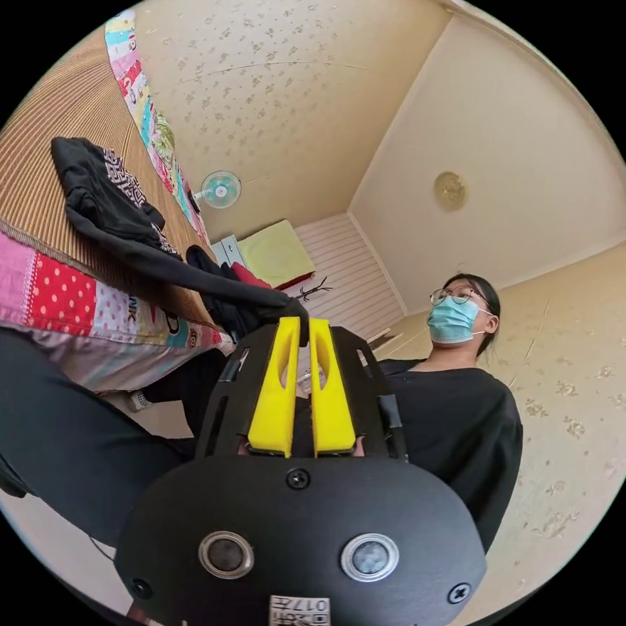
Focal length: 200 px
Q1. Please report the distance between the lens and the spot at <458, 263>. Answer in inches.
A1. 91.9

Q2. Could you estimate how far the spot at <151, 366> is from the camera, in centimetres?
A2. 48.1

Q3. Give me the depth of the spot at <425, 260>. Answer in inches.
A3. 113.2

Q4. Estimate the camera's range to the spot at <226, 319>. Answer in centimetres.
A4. 101.2

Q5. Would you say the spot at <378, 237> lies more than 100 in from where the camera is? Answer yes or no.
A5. Yes.

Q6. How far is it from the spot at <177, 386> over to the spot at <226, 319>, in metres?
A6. 0.434

